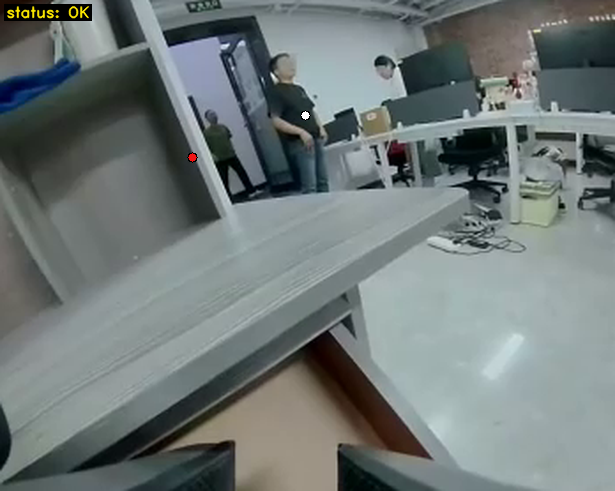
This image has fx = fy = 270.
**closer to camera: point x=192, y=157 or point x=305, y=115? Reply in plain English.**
Point x=192, y=157 sits closer.

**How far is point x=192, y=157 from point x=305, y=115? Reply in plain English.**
2313 millimetres or so.

